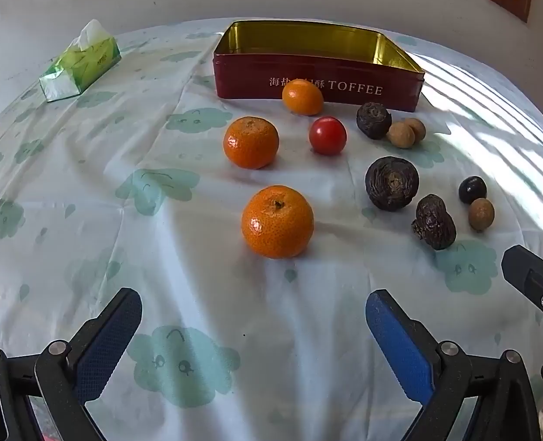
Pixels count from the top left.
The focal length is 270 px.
In this photo, of the spot at pixel x=255, y=0 and the spot at pixel x=29, y=270, the one closer to the camera is the spot at pixel x=29, y=270.
The additional distance from the camera to the spot at pixel x=110, y=170, beyond the spot at pixel x=395, y=244, is 0.04 m.
Looking through the camera, the spot at pixel x=363, y=55 is about 0.36 m away.
The camera is separated from the spot at pixel x=82, y=99 by 0.29 m.
